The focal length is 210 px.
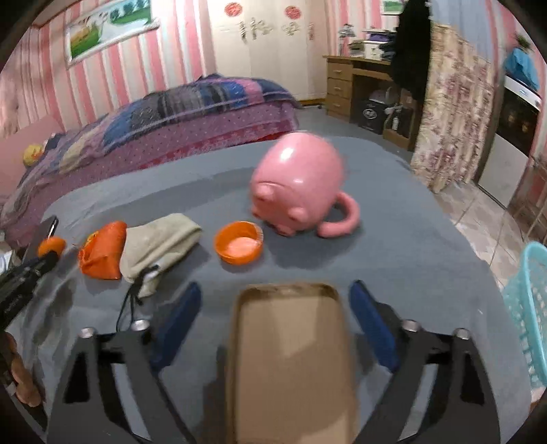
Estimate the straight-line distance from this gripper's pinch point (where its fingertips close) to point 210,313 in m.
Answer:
0.06

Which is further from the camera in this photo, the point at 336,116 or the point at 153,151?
the point at 336,116

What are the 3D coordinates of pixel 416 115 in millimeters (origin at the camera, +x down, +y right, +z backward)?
(-850, 1118, -1207)

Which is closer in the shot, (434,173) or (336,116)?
(434,173)

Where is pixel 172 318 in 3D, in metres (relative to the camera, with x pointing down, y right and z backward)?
(0.041, -0.045, -0.078)

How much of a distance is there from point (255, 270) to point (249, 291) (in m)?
0.02

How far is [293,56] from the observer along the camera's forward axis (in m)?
2.00

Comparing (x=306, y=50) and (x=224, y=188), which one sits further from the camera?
(x=306, y=50)

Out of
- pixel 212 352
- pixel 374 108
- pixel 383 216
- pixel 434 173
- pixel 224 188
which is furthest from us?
pixel 374 108

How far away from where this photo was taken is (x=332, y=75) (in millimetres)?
1770

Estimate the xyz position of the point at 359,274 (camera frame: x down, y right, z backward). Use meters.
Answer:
(0.040, 0.067, -0.154)

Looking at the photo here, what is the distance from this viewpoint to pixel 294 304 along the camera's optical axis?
140mm

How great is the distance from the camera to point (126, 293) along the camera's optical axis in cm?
14.3

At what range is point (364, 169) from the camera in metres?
0.26

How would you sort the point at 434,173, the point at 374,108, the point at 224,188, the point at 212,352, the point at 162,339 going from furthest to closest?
the point at 374,108 → the point at 434,173 → the point at 224,188 → the point at 212,352 → the point at 162,339

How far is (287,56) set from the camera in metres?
1.97

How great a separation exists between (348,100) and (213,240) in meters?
2.19

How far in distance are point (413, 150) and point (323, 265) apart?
1.82m

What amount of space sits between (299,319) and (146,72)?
305.3 centimetres

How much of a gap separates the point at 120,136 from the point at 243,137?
2.080ft

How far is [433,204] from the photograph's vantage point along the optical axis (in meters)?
0.21

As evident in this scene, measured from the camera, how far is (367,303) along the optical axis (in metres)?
0.09

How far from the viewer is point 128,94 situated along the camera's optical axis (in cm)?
181.6

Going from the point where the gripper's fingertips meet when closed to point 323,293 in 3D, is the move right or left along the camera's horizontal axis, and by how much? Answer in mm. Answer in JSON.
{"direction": "right", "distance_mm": 34}

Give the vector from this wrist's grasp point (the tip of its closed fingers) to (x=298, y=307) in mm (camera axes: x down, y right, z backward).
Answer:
(21, 16, -8)

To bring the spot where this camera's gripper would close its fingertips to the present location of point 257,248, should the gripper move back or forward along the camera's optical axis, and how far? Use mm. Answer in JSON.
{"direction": "forward", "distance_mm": 42}

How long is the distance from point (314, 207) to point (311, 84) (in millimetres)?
2902
